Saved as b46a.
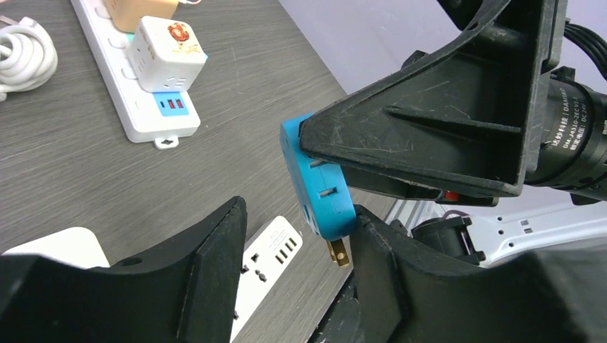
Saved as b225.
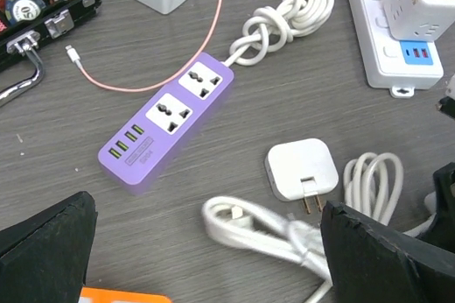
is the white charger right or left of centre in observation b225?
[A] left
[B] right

[B] right

